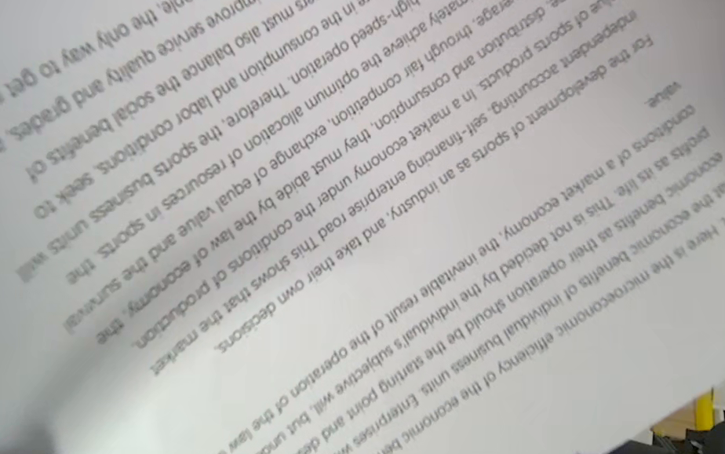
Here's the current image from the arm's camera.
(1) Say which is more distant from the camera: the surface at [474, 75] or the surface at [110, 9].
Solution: the surface at [474, 75]
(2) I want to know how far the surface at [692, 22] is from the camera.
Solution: 14.3 cm.
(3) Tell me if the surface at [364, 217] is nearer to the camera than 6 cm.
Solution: no
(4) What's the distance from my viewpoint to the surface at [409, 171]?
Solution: Somewhere near 13.0 cm.
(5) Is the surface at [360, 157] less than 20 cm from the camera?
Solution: yes
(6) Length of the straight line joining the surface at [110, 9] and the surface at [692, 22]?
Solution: It comes to 14.4 cm.
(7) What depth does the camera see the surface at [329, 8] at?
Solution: 12.4 cm or so.
